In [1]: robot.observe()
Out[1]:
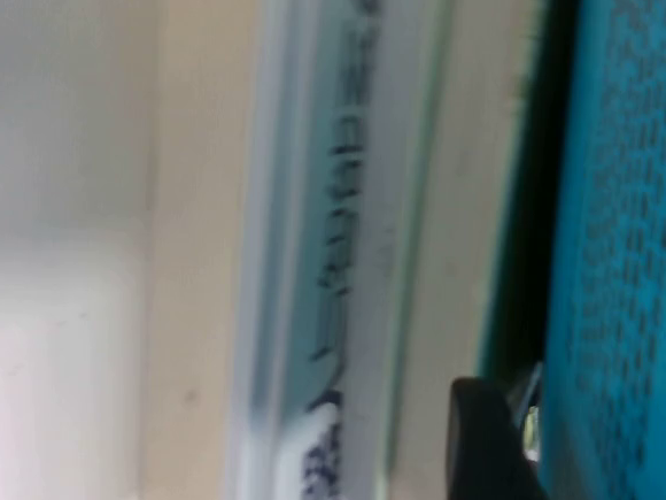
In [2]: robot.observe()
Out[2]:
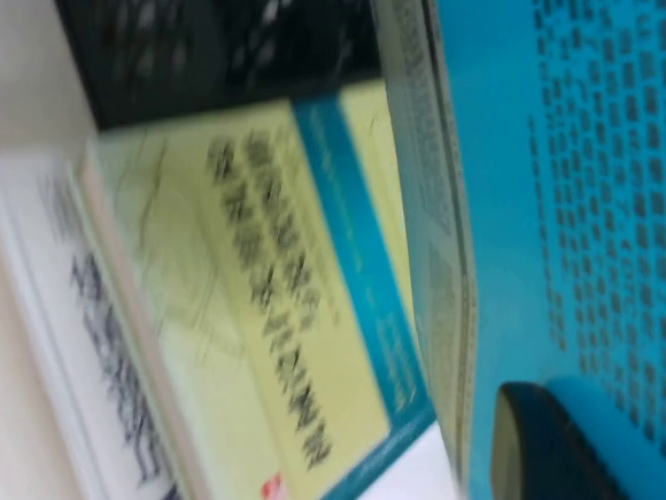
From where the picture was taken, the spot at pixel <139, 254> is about two hundred ninety-five millimetres away.
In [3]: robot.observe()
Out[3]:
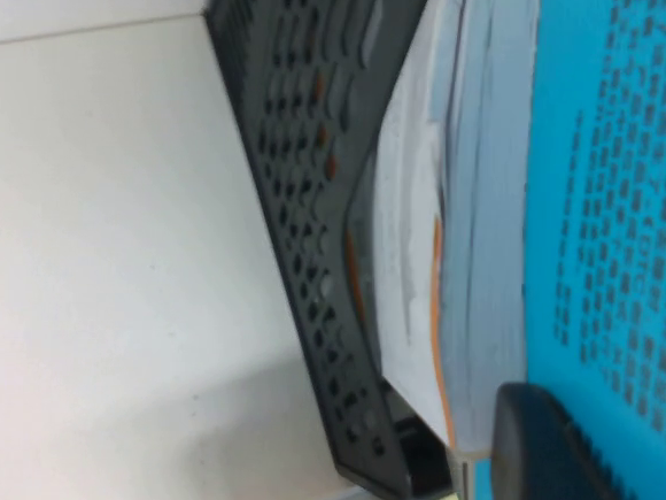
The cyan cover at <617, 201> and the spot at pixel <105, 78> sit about three hundred forty-three millimetres from each other.
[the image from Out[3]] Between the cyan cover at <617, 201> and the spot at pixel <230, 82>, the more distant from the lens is the spot at pixel <230, 82>.
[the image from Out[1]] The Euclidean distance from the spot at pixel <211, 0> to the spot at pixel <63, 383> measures eighty-eight millimetres.
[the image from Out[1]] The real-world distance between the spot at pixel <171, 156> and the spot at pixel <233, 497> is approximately seventy-eight millimetres.
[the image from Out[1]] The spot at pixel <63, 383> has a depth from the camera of one hundred fifty-two millimetres.
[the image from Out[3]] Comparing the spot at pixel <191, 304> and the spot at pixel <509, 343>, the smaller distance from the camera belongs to the spot at pixel <509, 343>.
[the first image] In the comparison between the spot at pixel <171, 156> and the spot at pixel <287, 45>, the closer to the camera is the spot at pixel <287, 45>.
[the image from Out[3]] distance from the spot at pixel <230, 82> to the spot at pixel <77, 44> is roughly eighty-three millimetres
